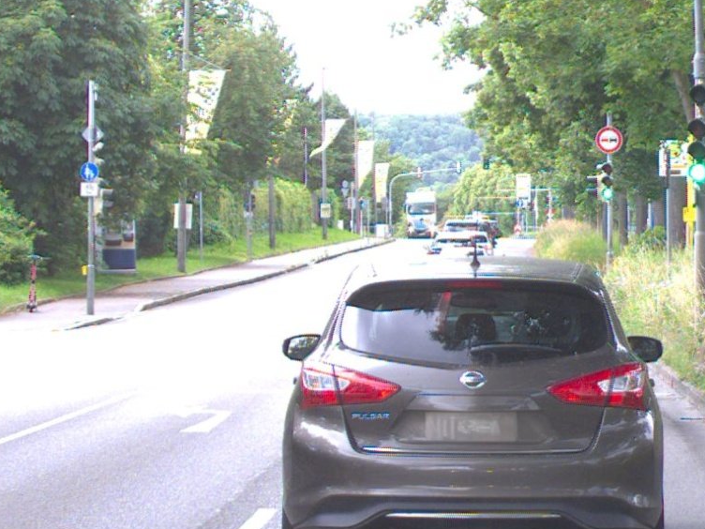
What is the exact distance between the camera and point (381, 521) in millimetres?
13898

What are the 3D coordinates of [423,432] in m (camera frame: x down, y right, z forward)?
(0.73, 0.31, 13.96)

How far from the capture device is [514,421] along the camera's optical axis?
1387cm

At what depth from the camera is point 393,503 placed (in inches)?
546

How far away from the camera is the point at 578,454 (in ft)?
45.7

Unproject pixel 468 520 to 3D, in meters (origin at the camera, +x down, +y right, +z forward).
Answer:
(1.09, 0.50, 13.83)

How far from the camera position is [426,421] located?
1391 centimetres

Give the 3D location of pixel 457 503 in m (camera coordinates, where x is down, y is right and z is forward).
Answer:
(1.02, 0.45, 13.84)

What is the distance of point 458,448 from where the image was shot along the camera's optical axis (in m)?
14.0

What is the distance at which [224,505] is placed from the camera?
1955cm

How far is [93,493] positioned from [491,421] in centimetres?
684

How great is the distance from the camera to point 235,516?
18.7 m

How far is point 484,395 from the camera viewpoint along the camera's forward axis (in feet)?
45.7
